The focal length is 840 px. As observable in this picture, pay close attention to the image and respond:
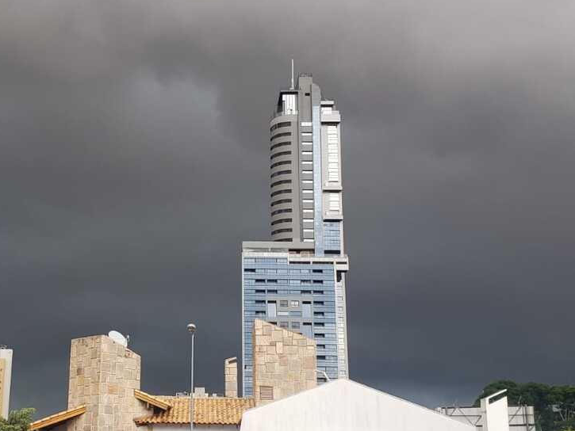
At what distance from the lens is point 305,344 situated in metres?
49.2

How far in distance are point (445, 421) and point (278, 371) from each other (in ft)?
34.9

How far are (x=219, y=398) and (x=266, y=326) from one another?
5.03 m

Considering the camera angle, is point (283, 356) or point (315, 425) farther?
point (283, 356)

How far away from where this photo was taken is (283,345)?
159 feet

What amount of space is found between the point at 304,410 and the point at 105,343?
34.5 feet

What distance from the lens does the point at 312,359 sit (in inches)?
1918

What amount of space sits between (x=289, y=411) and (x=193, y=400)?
4.76 metres

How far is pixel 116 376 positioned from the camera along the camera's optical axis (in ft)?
137

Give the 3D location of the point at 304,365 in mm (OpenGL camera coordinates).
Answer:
(913, -8663, -48389)

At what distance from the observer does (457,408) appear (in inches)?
2932

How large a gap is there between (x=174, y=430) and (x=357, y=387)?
9.49 metres

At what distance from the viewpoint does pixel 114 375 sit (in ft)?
137

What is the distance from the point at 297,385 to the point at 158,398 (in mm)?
8375

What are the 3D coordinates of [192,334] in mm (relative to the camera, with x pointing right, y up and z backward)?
(-4254, -5382, -37235)

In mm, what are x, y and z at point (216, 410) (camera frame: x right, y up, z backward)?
(-3734, -10390, -44107)

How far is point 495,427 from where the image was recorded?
41908 mm

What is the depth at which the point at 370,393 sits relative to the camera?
135ft

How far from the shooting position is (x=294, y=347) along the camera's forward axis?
48718 mm
